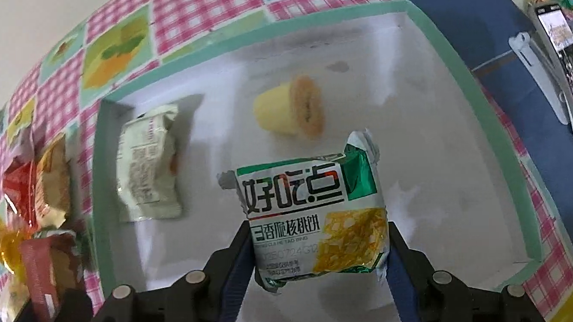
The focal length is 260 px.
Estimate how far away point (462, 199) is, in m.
0.16
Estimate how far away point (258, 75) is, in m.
0.20
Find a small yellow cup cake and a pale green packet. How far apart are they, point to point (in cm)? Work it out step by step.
Small yellow cup cake: pixel (289, 112), depth ~ 15.2 cm
Pale green packet: pixel (150, 168), depth ~ 16.0 cm
Gap across the image ~ 10.7 cm
Depth gap = 16.0 - 15.2 = 0.8 cm
Straight-line distance = sqrt(gap across the image**2 + depth gap**2) = sqrt(10.7**2 + 0.8**2) = 10.7 cm
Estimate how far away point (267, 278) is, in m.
0.10
